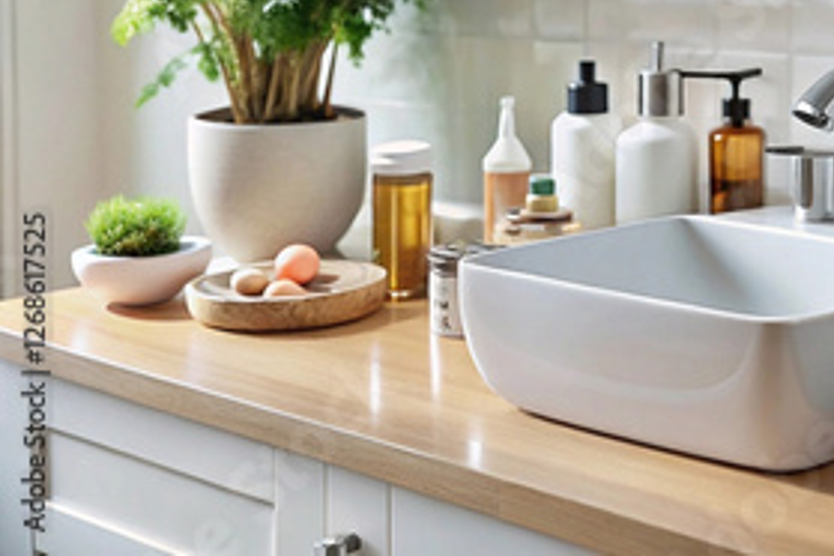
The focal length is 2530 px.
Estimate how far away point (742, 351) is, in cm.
141.6
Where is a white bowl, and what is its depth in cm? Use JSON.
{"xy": [141, 273], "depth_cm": 182.5}
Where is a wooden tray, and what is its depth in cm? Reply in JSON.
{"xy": [291, 312], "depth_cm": 174.9}
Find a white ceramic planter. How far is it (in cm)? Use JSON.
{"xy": [276, 180], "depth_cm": 197.5}
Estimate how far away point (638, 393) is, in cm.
147.1
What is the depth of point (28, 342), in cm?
172.8
